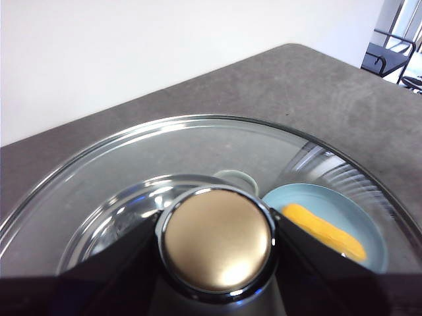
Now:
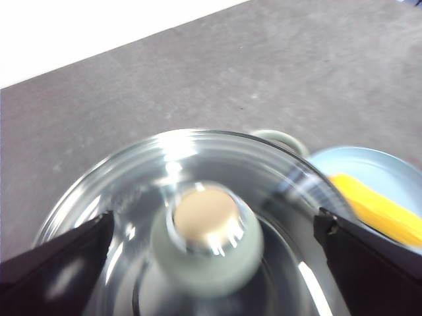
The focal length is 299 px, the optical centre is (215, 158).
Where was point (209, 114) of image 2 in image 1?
[191, 159]
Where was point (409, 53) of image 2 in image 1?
[354, 107]
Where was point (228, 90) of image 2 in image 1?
[207, 139]
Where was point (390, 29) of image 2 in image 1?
[340, 87]
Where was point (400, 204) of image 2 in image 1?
[340, 228]
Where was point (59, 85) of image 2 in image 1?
[68, 137]
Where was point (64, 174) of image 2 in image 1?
[74, 210]
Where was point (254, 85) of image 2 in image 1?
[228, 135]
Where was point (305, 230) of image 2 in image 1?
hidden
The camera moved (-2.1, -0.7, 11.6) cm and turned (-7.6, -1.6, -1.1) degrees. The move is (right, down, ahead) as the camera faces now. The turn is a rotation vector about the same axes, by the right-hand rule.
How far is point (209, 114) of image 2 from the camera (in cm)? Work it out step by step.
In image 1: (191, 159)
Lens distortion: small
With the camera's turn undone = (191, 159) rotated by (7.6, 1.6, 1.1) degrees = (200, 119)
Shift in x = 200 - 209 = -9 px, too small to triangulate
Depth: about 50.3 cm
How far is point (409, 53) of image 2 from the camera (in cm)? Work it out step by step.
In image 1: (354, 107)
Lens distortion: small
With the camera's turn undone = (354, 107) rotated by (7.6, 1.6, 1.1) degrees = (370, 67)
Shift in x = 370 - 409 = -39 px
Pixels from centre = 370 - 215 = 155 px
Depth = (focal length * move right - pixels from centre * move ahead) / shift = (299 * (-2.1) - 155 * 11.6) / (-39) = (-627.9 - 1798) / (-39) = -2425.9 / (-39) = 62.2 cm
